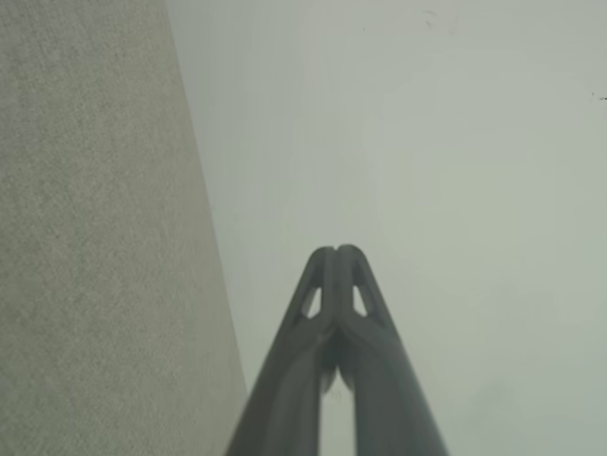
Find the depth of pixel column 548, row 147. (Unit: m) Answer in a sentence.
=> Pixel column 548, row 147 lies at roughly 0.577 m from the camera.
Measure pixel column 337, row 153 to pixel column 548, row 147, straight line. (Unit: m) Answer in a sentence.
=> The real-world distance between pixel column 337, row 153 and pixel column 548, row 147 is approximately 0.300 m.
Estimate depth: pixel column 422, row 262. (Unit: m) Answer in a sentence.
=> The photo places pixel column 422, row 262 at a depth of 0.711 m.
